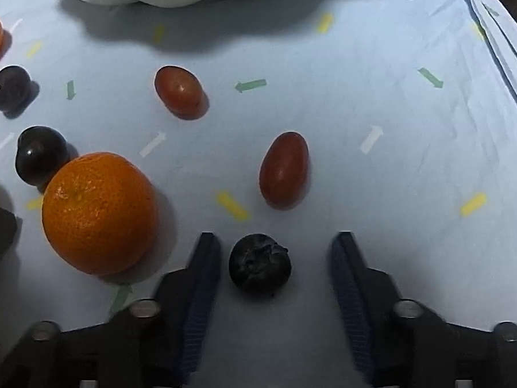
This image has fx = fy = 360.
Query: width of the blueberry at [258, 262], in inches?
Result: 0.8
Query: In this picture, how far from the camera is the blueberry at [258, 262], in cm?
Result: 11.3
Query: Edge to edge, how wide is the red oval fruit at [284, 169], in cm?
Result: 1.8
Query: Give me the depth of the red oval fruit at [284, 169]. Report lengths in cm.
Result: 13.1
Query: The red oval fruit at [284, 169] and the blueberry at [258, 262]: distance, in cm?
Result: 3.6
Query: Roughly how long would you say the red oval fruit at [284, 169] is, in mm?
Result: 30
